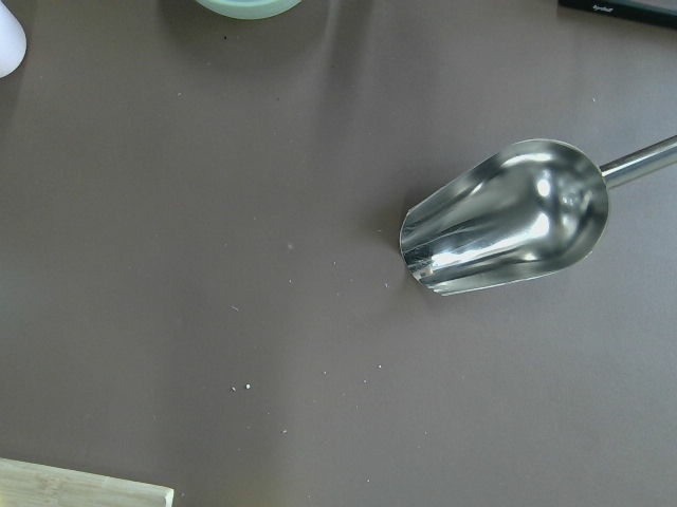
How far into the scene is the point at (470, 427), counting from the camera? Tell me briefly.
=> 378 millimeters.
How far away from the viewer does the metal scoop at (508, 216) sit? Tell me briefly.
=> Around 359 millimeters.
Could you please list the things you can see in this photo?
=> There is a metal scoop, part of a pale green rounded item, part of a white rounded item, the edge of a black item and a corner of something pale and wood-like.
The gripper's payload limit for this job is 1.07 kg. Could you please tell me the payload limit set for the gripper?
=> 1.07 kg
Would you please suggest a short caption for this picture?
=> Shiny scoop on a dark surface
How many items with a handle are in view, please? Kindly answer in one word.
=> One
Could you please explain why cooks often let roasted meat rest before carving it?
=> Resting lets the meat hold on to more of its juices when it is cut.
